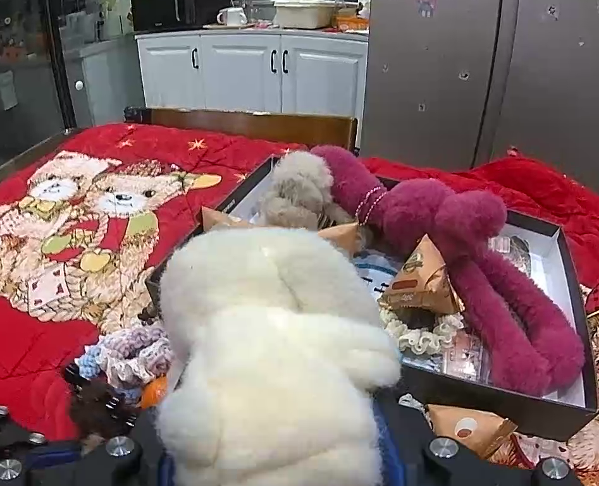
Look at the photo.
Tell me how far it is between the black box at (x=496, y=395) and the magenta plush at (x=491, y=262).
The distance from the black box at (x=496, y=395) to the magenta plush at (x=491, y=262) is 13.0 centimetres.
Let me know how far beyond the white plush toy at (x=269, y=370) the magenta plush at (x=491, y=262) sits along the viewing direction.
From the viewpoint, the magenta plush at (x=491, y=262) is farther than the white plush toy at (x=269, y=370) by approximately 20.7 centimetres.
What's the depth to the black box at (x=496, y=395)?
Along the camera's viewing axis, the black box at (x=496, y=395) is 18.7 centimetres out.
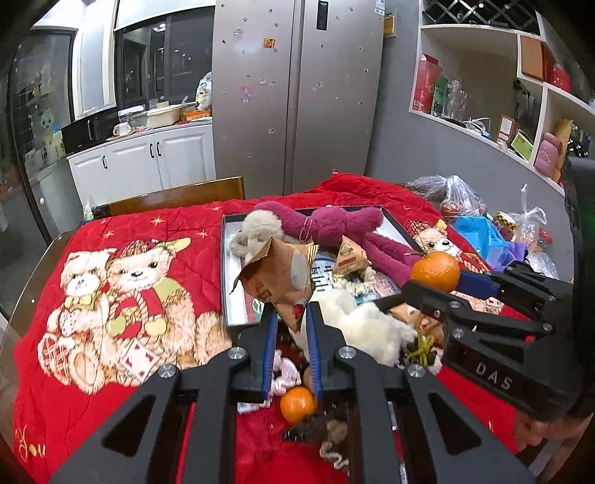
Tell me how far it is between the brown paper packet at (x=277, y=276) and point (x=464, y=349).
The distance from the brown paper packet at (x=277, y=276) to point (x=464, y=349) is 9.5 centimetres.
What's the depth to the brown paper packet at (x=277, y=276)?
Along the camera's viewing axis, the brown paper packet at (x=277, y=276) is 10.8 centimetres out.
